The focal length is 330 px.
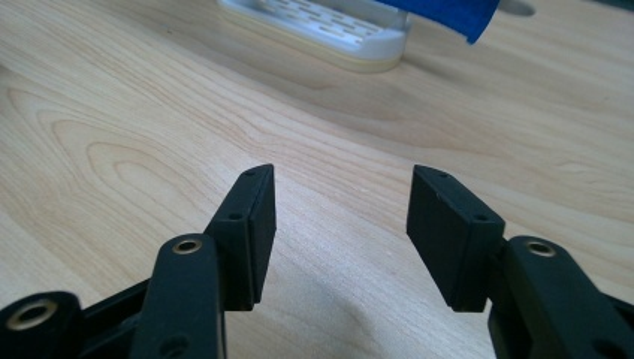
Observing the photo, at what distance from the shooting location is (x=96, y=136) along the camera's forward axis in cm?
17.4

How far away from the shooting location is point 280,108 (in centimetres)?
20.3

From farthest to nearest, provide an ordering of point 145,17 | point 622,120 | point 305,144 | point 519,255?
point 145,17, point 622,120, point 305,144, point 519,255

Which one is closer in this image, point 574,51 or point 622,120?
point 622,120

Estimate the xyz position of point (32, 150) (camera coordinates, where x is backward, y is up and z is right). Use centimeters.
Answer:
(-16.5, 1.5, -14.5)

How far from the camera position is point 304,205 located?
15.9 cm

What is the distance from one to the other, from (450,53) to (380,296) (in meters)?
0.218

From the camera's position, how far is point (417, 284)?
0.139 m

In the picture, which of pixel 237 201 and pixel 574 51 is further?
pixel 574 51

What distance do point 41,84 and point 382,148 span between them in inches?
8.26

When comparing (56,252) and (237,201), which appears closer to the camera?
(237,201)

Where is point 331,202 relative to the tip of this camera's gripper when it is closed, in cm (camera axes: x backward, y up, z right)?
(-4.9, -0.5, -0.2)

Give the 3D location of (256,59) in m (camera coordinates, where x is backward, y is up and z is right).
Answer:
(-0.234, 0.087, -0.043)

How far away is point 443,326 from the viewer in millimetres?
129

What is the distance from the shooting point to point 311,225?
152 mm

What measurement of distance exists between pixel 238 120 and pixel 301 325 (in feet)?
0.394

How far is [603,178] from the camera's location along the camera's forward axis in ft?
0.621

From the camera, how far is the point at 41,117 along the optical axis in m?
0.179

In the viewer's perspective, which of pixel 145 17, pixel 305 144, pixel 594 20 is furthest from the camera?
pixel 594 20

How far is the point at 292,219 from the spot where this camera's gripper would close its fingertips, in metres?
0.047

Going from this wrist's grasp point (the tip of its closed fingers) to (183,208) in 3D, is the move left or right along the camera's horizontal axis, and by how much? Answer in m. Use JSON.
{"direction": "left", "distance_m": 0.071}

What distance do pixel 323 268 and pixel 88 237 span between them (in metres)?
0.101

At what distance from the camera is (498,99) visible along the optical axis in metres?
0.230

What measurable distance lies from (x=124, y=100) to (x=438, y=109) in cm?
19.8

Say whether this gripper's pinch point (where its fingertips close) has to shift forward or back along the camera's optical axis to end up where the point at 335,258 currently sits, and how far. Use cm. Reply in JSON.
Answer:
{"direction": "forward", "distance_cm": 3.1}

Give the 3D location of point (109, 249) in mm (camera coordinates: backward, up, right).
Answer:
(-136, -29, -87)

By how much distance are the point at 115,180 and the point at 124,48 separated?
0.123 metres
